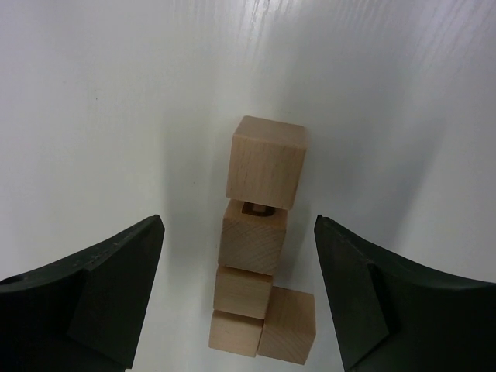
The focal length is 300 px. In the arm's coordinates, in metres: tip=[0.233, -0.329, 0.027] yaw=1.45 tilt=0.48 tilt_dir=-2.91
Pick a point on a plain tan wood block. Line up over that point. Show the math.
Plain tan wood block: pixel (252, 238)
Where the gripper would land: (237, 224)
Error right in the picture ≈ 0.008 m
Error up in the picture ≈ -0.003 m
Picture right, in the arm's axes = (cos(yaw), sin(yaw)) = (cos(1.45), sin(1.45)) = (0.121, 0.993)
Picture up, in the arm's axes = (-sin(yaw), cos(yaw)) = (-0.993, 0.121)
Move = error right * picture right + error up * picture up = 0.008 * (0.121, 0.993) + (-0.003) * (-0.993, 0.121) = (0.004, 0.008) m
New position = tip + move = (0.233, -0.329) + (0.004, 0.008) = (0.237, -0.321) m
Distance to move = sqrt(0.004^2 + 0.008^2) = 0.009 m
Lined up before moving (within 0.02 m)? 0.009 < 0.02, so yes
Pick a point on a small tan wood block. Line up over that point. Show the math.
Small tan wood block: pixel (235, 333)
Where the gripper would land: (237, 224)
Error right in the picture ≈ -0.002 m
Error up in the picture ≈ -0.071 m
Picture right, in the arm's axes = (cos(yaw), sin(yaw)) = (cos(1.45), sin(1.45)) = (0.121, 0.993)
Picture up, in the arm's axes = (-sin(yaw), cos(yaw)) = (-0.993, 0.121)
Move = error right * picture right + error up * picture up = -0.002 * (0.121, 0.993) + (-0.071) * (-0.993, 0.121) = (0.070, -0.011) m
New position = tip + move = (0.233, -0.329) + (0.070, -0.011) = (0.303, -0.340) m
Distance to move = sqrt(0.070^2 + (-0.011)^2) = 0.071 m
Lined up before moving (within 0.02 m)? 0.071 >= 0.02, so no
